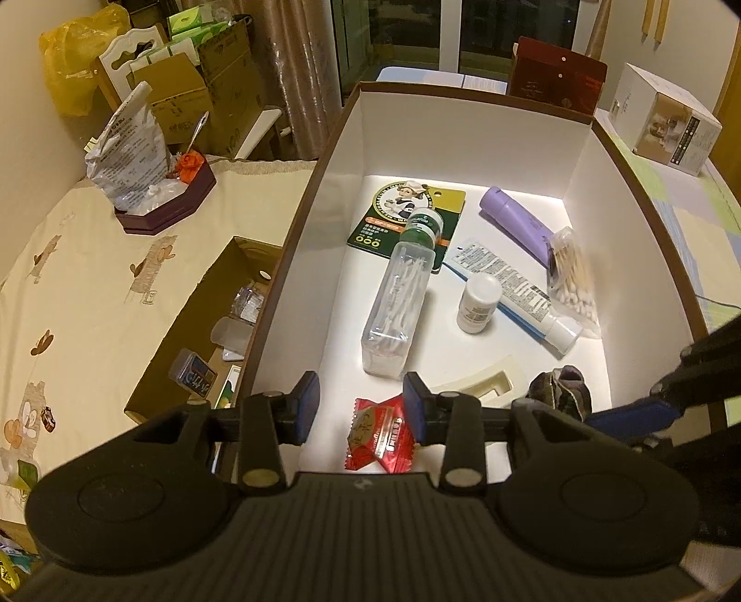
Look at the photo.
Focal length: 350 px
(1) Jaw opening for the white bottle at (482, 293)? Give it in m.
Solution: 0.024 m
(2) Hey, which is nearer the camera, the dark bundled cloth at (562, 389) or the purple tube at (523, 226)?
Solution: The dark bundled cloth
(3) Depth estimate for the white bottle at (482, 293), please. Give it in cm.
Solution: 22.5 cm
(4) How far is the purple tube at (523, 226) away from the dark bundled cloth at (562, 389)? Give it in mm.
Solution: 174 mm
